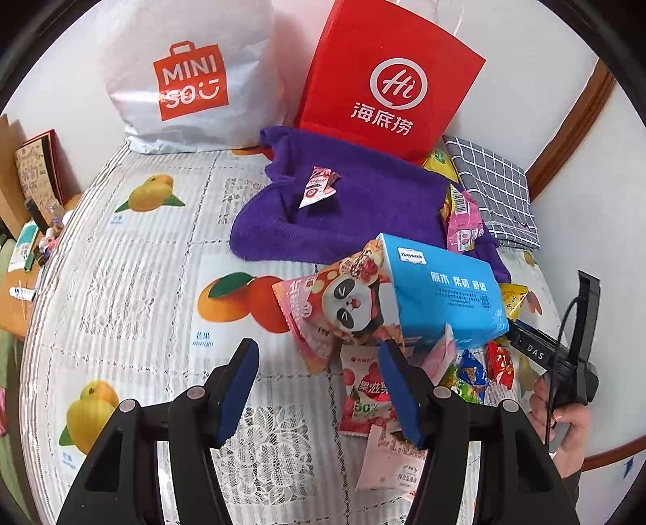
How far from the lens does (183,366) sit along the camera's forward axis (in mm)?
156

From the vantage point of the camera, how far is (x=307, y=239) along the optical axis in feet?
0.70

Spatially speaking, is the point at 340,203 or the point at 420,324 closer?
the point at 420,324

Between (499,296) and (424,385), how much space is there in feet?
0.67

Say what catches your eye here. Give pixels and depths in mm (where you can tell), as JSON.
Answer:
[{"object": "wooden shelf", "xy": [8, 181]}, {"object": "small packet", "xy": [319, 188], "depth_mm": 240}, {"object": "pink panda packet", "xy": [343, 311], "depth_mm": 159}, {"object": "red strawberry packet", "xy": [363, 392], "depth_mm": 170}, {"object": "blue tissue pack", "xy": [444, 299], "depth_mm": 183}, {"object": "fruit-print tablecloth", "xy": [141, 283], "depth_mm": 175}]

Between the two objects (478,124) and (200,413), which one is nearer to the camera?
(200,413)

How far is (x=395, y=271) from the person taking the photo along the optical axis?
0.18 m

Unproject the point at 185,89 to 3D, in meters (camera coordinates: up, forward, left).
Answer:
(0.226, 0.196, 0.156)

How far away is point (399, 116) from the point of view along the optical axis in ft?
0.97

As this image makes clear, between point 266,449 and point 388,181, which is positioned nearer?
point 266,449

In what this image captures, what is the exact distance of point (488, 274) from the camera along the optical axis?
22.6 cm

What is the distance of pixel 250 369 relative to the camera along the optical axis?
0.10m

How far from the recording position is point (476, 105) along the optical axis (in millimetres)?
352

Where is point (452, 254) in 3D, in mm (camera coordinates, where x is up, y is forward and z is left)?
(26, 219, -132)

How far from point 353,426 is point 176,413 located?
0.14 meters

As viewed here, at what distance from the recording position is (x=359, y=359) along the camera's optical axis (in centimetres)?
18.2

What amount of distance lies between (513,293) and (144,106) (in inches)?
20.26
